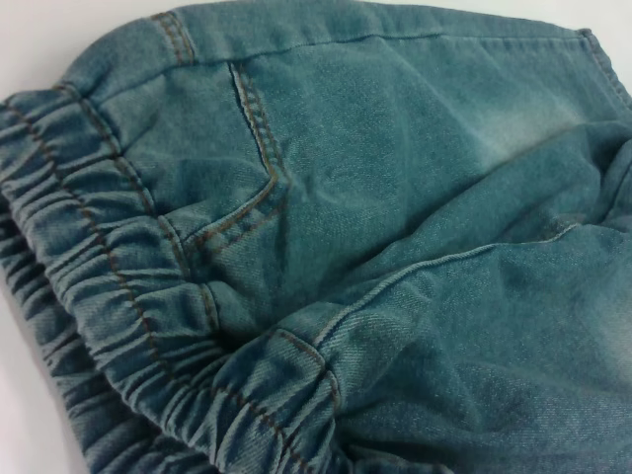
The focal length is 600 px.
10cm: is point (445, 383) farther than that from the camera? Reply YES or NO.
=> YES
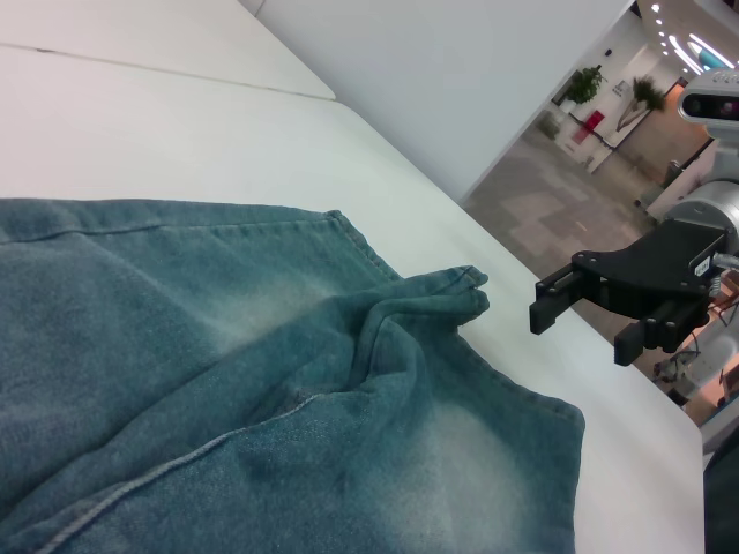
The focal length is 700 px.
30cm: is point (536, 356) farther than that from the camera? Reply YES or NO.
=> YES
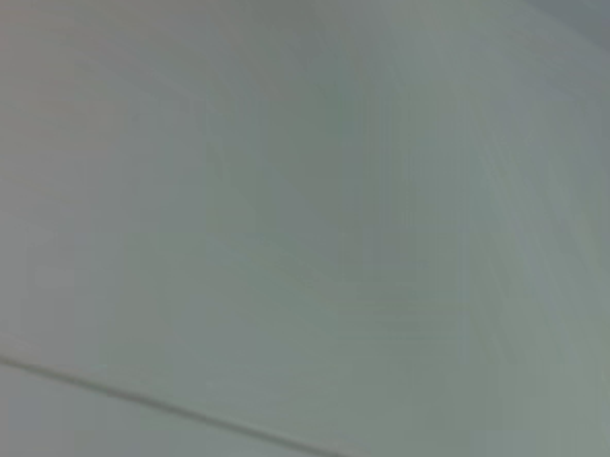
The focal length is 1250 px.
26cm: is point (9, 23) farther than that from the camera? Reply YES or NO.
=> YES
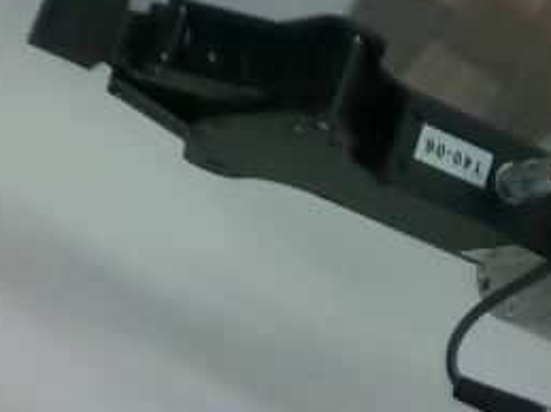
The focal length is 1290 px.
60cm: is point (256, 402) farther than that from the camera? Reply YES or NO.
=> NO
